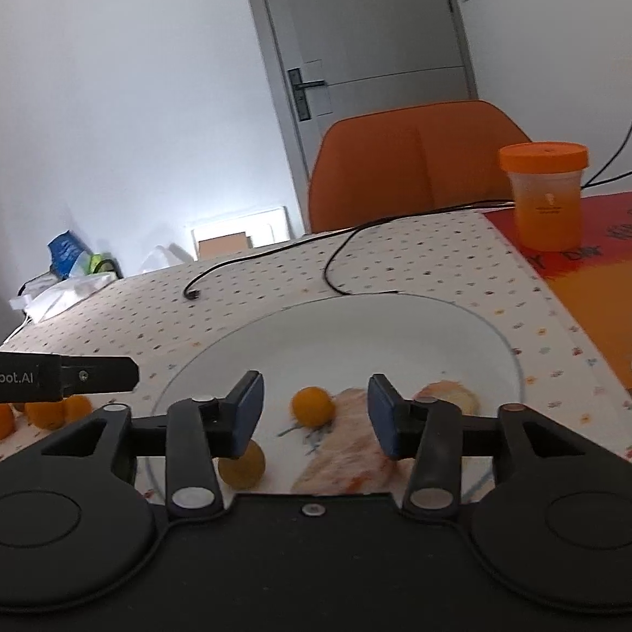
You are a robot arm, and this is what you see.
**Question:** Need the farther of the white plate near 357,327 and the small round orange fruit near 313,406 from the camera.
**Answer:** the white plate

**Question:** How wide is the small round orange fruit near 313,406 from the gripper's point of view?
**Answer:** 25 millimeters

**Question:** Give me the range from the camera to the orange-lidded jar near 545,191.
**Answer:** 353 millimeters

